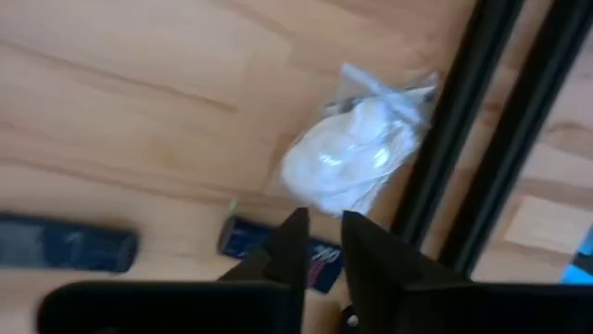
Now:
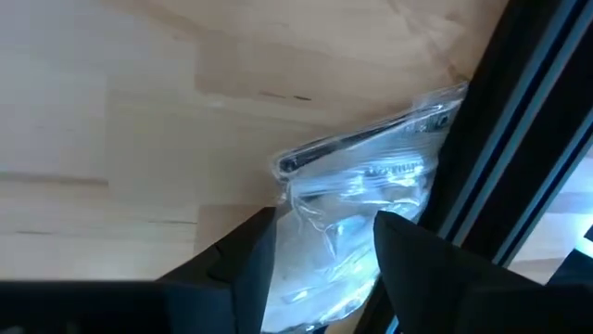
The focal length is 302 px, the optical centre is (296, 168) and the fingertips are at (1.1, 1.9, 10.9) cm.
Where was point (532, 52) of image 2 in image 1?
[476, 64]
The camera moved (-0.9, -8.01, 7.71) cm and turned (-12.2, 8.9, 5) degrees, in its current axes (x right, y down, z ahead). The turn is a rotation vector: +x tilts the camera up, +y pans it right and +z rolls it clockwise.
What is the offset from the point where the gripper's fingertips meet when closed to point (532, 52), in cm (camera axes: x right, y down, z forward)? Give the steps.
Same point in image 1: (476, 64)
Lens distortion: small
With the camera's turn undone = (476, 64) rotated by (12.2, -8.9, -5) degrees = (420, -18)
Disparity in x = 420 - 532 = -112 px
Pixels from centre = 420 - 296 = 124 px
Depth = (focal length * move right - pixels from centre * move ahead) / disparity = (302 * (-0.9) - 124 * 7.71) / (-112) = (-271.8 - 956.04) / (-112) = -1227.84 / (-112) = 11.0 cm
Right of the camera = (x - centre x) * depth / focal length = (532 - 296) * 11.0 / 302 = 8.6 cm
Down from the camera = (y - centre y) * depth / focal length = (52 - 168) * 11.0 / 302 = -4.2 cm
From the fingertips = (right, down, depth) - fingertips = (8.6, -4.2, 11.0) - (1.1, 1.9, 10.9) = (7.5, -6.1, 0.1) cm
If I closed now, would that point be between the fingertips? no
